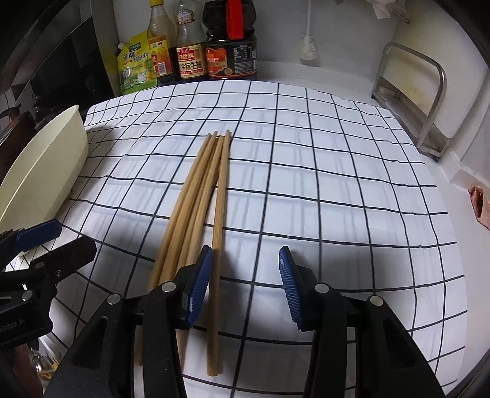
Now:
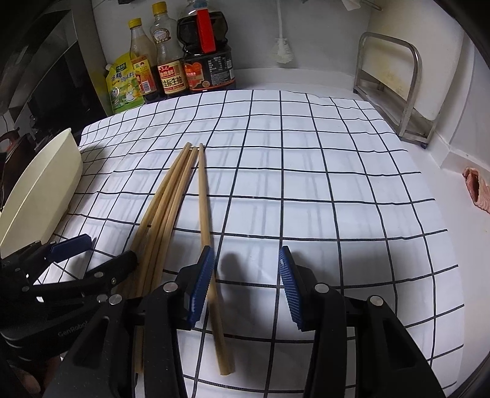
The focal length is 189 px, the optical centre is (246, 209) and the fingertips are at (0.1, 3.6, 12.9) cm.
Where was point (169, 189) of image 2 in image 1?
[198, 180]
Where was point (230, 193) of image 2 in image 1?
[266, 190]
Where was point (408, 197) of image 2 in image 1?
[426, 208]
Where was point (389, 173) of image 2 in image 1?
[410, 184]
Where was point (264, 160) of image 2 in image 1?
[297, 158]
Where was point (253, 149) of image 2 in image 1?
[284, 145]
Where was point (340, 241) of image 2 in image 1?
[371, 247]
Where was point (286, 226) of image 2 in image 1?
[323, 228]
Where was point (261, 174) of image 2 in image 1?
[296, 172]
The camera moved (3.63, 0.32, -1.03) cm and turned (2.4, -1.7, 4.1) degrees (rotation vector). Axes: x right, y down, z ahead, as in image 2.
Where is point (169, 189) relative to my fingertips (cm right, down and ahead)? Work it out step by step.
In image 1: (198, 180)
Lens distortion: small
Without the rotation = (198, 180) rotated by (-2.4, 1.7, -4.1) degrees = (203, 191)
Shift in x = 203 - 169 = 34 px
Pixels from centre = 203 - 246 = -43 px
Depth = (focal length · move right - pixels from centre · move ahead) / shift = (189 · 3.63 - (-43) · (-1.03)) / 34 = (686.07 - 44.29) / 34 = 641.78 / 34 = 18.9 cm
Right of the camera ≈ -8.1 cm
Down from the camera ≈ -2.1 cm
From the fingertips = (right, down, depth) - fingertips = (-8.1, -2.1, 18.9) - (0.1, 3.6, 12.9) = (-8.2, -5.7, 6.0) cm
If I closed now, would that point be between the fingertips? no
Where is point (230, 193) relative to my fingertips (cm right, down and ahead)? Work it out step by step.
In image 1: (266, 190)
Lens distortion: small
Without the rotation = (266, 190) rotated by (-2.4, 1.7, -4.1) degrees = (270, 196)
Shift in x = 270 - 230 = 40 px
Pixels from centre = 270 - 246 = 24 px
Depth = (focal length · move right - pixels from centre · move ahead) / shift = (189 · 3.63 - 24 · (-1.03)) / 40 = (686.07 - (-24.72)) / 40 = 710.79 / 40 = 17.8 cm
Right of the camera ≈ -1.4 cm
Down from the camera ≈ -1.4 cm
From the fingertips = (right, down, depth) - fingertips = (-1.4, -1.4, 17.8) - (0.1, 3.6, 12.9) = (-1.5, -5.0, 4.9) cm
If I closed now, would that point be between the fingertips? no
